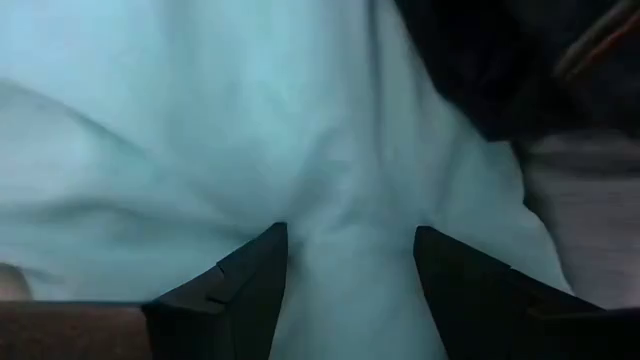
(1) What's the depth to point x=507, y=337, in centimetres?
Solution: 6.0
(2) Depth estimate for point x=79, y=224, please. Measure in centimetres.
Solution: 10.7
(3) Which is closer to the camera if you compare point x=251, y=315 and point x=310, y=120?
Solution: point x=251, y=315
(4) Report the point-to-point distance between point x=310, y=120 and point x=539, y=273. Measure in centimetres.
Solution: 9.5
(5) Camera-to-point x=264, y=16 range, in centimetres?
Solution: 10.6
(6) How long would a straight line from point x=251, y=315 to point x=79, y=224 be, in centimetres?
Solution: 7.8
